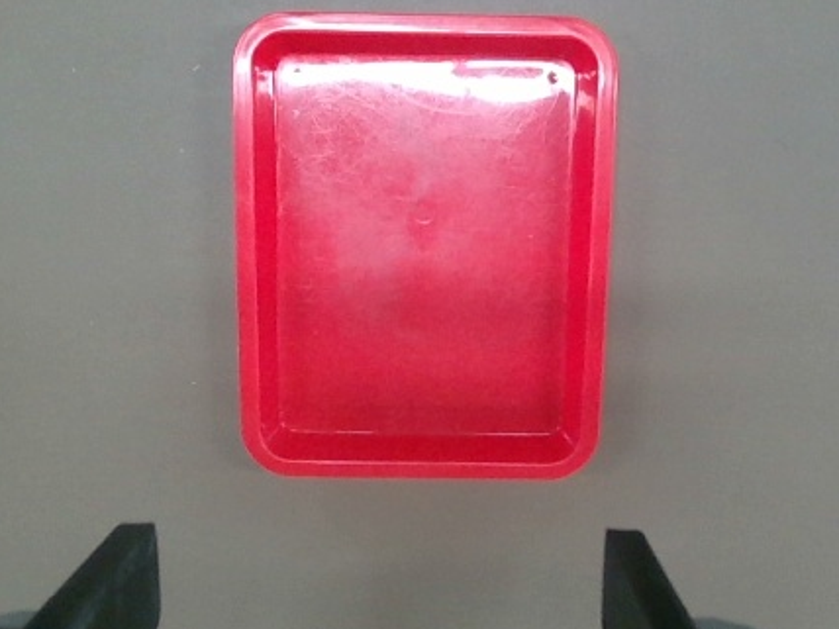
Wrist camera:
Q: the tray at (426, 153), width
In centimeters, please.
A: 26.2 centimeters.
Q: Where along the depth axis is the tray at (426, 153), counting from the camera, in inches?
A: 21.8 inches.
